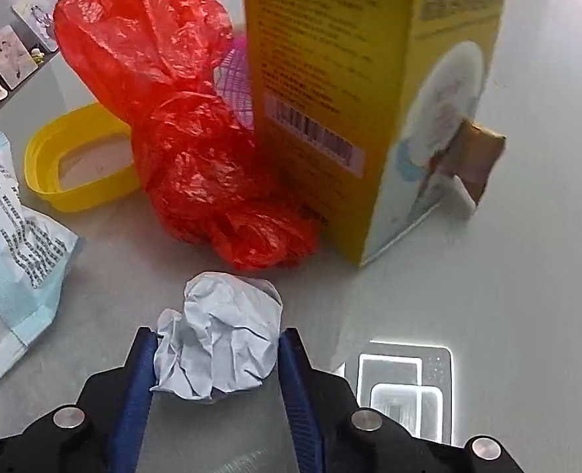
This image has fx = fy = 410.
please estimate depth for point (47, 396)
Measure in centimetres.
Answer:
11.9cm
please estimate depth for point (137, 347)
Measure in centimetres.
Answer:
10.1cm
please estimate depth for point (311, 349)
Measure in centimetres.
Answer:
13.8cm
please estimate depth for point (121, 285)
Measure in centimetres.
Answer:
15.1cm
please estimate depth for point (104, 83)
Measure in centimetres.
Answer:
13.7cm
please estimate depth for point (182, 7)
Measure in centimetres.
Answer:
15.8cm
